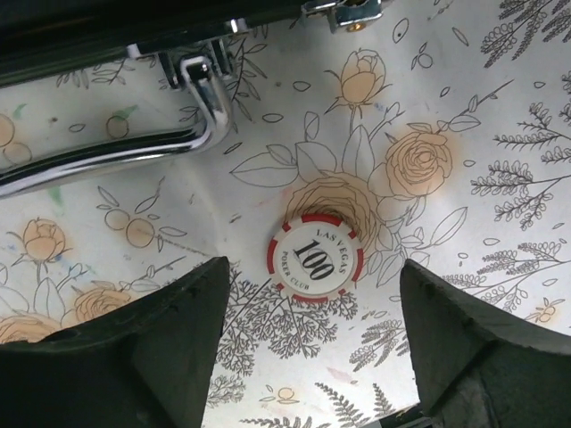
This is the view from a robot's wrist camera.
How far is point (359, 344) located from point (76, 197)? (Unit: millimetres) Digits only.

136

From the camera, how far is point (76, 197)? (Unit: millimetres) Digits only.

156

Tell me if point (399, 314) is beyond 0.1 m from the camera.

yes

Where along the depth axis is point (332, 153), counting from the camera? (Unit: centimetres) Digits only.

14.7

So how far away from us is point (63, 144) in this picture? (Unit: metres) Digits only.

0.150

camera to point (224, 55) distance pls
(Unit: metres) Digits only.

0.108

